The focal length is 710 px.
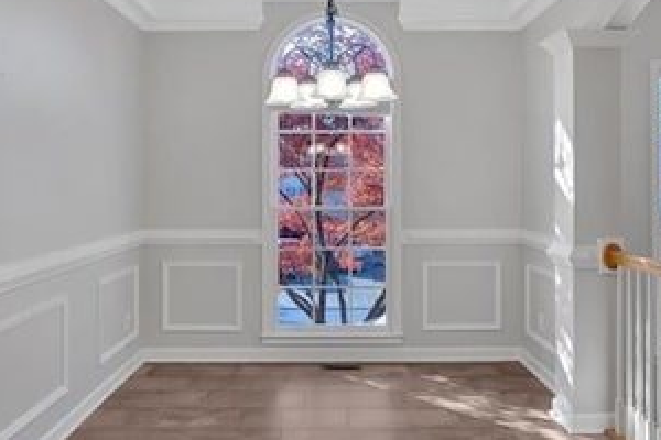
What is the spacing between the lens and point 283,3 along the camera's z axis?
5.52m

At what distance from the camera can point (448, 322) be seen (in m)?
5.66

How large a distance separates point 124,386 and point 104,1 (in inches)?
104

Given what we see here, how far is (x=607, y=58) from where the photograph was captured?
3.98 m

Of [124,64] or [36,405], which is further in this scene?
[124,64]

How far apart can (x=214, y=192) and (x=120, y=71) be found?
47.9 inches

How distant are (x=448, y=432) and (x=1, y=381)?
2.34 meters

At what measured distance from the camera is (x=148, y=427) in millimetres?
4163

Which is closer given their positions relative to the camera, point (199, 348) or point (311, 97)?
point (311, 97)

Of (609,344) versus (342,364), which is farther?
(342,364)

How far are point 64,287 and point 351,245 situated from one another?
2424 mm

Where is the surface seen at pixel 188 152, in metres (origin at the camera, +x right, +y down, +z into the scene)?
(-1.13, -0.54, 5.62)

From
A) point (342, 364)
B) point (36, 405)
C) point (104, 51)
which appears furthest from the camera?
point (342, 364)

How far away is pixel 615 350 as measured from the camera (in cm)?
403

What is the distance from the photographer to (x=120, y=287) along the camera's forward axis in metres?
5.04

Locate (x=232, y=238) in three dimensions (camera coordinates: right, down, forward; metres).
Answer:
(-0.78, 0.14, 5.64)

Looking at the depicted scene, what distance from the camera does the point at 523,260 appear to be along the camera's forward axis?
5566 mm

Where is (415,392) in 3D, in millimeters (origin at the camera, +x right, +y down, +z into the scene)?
(571, 1159, 4821)

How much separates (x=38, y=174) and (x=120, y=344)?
186 centimetres

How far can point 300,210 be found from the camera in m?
5.69

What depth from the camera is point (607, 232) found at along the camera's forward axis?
13.3ft

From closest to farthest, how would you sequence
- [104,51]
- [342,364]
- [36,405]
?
1. [36,405]
2. [104,51]
3. [342,364]

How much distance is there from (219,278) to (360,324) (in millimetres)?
1188
